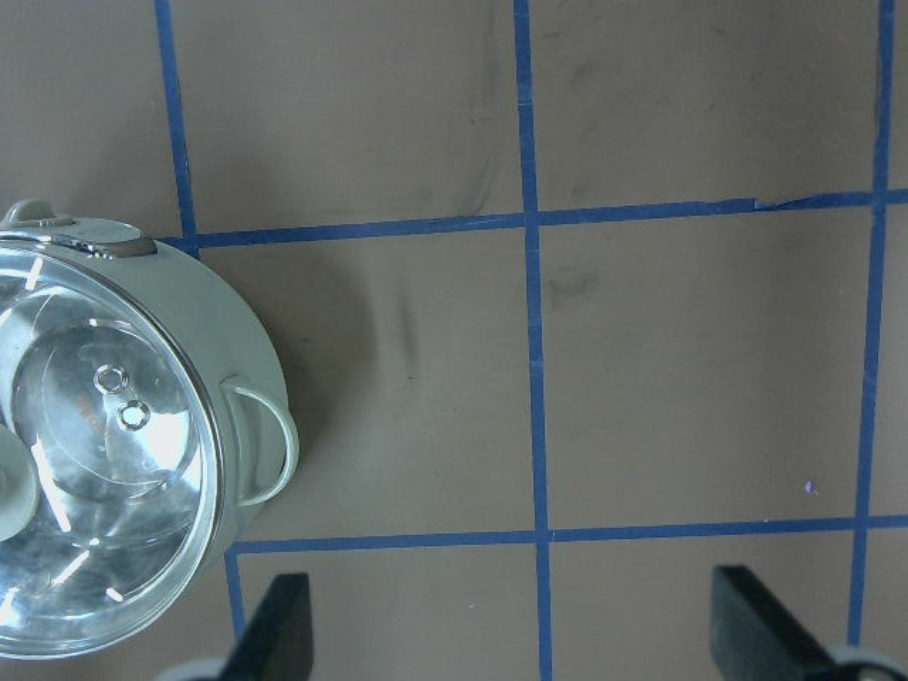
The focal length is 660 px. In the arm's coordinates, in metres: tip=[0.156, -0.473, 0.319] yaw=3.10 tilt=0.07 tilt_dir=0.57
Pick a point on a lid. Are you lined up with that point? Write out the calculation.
Lid: pixel (108, 461)
Where the gripper would land: (498, 361)
Offset right in the picture ≈ -0.263 m
Offset up in the picture ≈ -0.055 m
Picture right, in the arm's axes = (cos(yaw), sin(yaw)) = (cos(3.10), sin(3.10)) = (-0.999, 0.042)
Picture up, in the arm's axes = (-sin(yaw), cos(yaw)) = (-0.042, -0.999)
Move = offset right × picture right + offset up × picture up = -0.263 × (-0.999, 0.042) + (-0.055) × (-0.042, -0.999) = (0.265, 0.044) m
Goal = tip + move = (0.156, -0.473) + (0.265, 0.044) = (0.421, -0.429) m
Distance to move = √(0.265² + 0.044²) = 0.269 m
Lined up (within 0.02 m)? 0.269 ≥ 0.02, so no
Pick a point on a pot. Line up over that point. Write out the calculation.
Pot: pixel (149, 440)
Where the gripper would land: (498, 361)
Offset right in the picture ≈ -0.236 m
Offset up in the picture ≈ -0.042 m
Picture right, in the arm's axes = (cos(yaw), sin(yaw)) = (cos(3.10), sin(3.10)) = (-0.999, 0.042)
Picture up, in the arm's axes = (-sin(yaw), cos(yaw)) = (-0.042, -0.999)
Move = offset right × picture right + offset up × picture up = -0.236 × (-0.999, 0.042) + (-0.042) × (-0.042, -0.999) = (0.238, 0.032) m
Goal = tip + move = (0.156, -0.473) + (0.238, 0.032) = (0.394, -0.441) m
Distance to move = √(0.238² + 0.032²) = 0.240 m
Lined up before the move (within 0.02 m)? 0.240 ≥ 0.02, so no
